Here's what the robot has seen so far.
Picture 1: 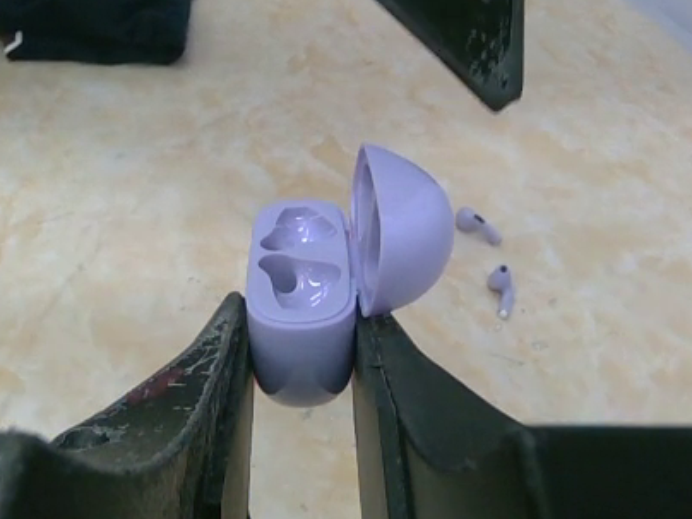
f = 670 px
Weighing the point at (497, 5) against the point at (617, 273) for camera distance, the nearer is the point at (497, 5).
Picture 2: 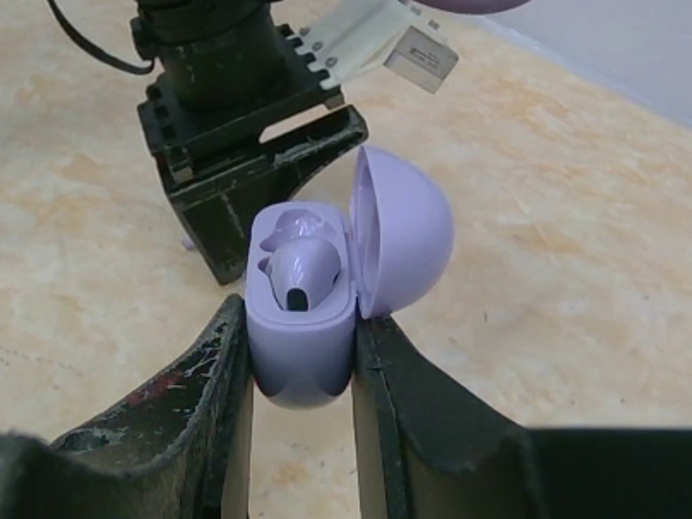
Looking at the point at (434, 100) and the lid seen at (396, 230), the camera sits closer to the lid seen at (396, 230).
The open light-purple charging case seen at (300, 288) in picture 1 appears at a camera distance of 0.13 m.
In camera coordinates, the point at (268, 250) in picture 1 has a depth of 0.13 m.
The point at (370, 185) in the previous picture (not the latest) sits 0.13 m from the camera.
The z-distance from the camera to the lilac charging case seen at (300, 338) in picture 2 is 0.12 m.
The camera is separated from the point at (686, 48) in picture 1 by 0.72 m.
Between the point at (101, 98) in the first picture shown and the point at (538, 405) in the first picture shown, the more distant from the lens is the point at (101, 98) in the first picture shown.
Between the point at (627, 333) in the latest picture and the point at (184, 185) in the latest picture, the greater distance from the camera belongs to the point at (627, 333) in the latest picture.
